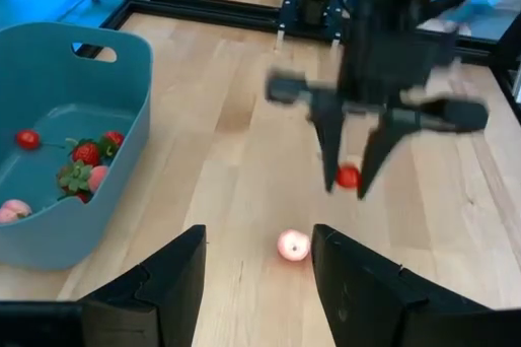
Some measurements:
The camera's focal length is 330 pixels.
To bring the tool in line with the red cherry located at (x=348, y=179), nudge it right.
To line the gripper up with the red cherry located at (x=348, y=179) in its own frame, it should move 101 mm right and 47 mm down.
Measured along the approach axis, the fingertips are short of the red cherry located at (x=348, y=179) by 200 mm.
